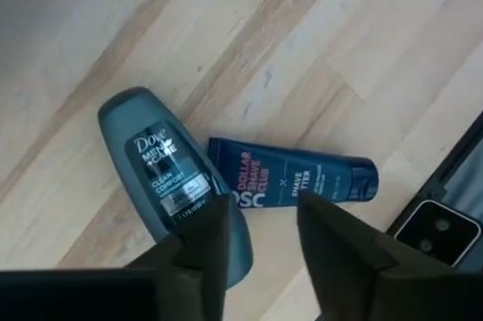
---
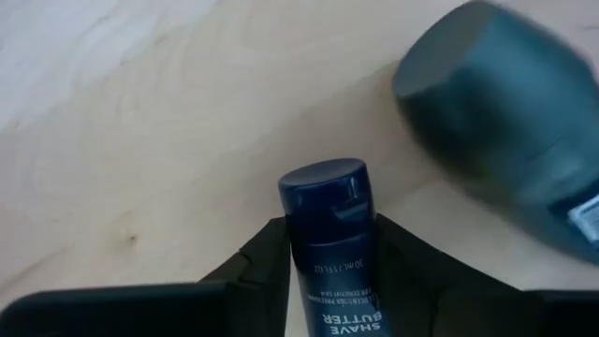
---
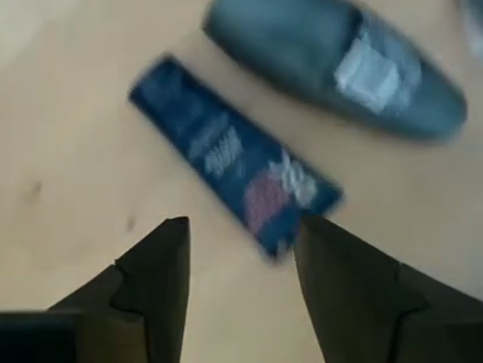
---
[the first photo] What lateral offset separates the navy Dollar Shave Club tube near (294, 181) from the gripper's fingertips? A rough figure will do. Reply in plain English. About 0.03 m to the right.
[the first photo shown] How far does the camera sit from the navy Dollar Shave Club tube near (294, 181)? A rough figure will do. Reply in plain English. 0.19 m, roughly.
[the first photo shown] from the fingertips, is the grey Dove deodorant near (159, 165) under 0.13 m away yes
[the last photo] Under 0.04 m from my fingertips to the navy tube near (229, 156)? no
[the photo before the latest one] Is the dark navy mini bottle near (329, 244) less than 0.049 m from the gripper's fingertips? yes
